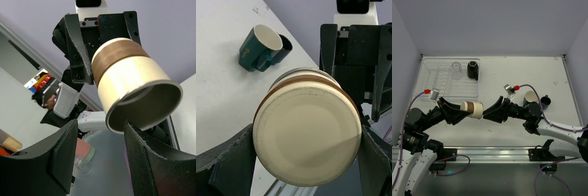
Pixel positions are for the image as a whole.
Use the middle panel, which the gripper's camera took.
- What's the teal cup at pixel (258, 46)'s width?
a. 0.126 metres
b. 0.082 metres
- b. 0.082 metres
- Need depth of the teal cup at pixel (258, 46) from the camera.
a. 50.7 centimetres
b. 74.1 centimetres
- a. 50.7 centimetres
